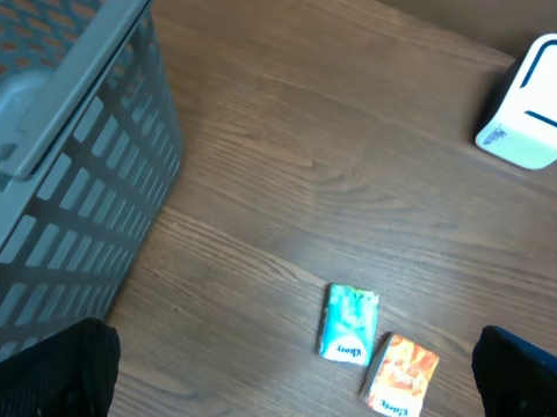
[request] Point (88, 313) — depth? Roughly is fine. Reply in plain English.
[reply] Point (88, 313) appears at a camera distance of 33cm.
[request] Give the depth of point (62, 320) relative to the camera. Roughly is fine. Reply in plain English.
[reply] Point (62, 320) lies at roughly 28cm from the camera.
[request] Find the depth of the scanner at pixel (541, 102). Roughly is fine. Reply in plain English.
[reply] The z-distance from the camera to the scanner at pixel (541, 102) is 40cm.
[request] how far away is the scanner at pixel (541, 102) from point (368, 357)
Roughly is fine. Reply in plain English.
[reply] The segment joining point (368, 357) and the scanner at pixel (541, 102) has a length of 33cm.
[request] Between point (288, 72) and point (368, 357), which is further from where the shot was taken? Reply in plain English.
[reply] Between point (288, 72) and point (368, 357), the one that lies farther from the camera is point (288, 72).
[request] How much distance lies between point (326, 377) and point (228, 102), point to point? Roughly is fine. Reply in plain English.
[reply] The distance from point (326, 377) to point (228, 102) is 34cm.
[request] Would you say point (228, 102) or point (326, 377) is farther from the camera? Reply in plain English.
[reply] Comparing how far point (228, 102) and point (326, 377) are from the camera, the farther is point (228, 102).
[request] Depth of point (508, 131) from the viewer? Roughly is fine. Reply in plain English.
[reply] The depth of point (508, 131) is 41cm.
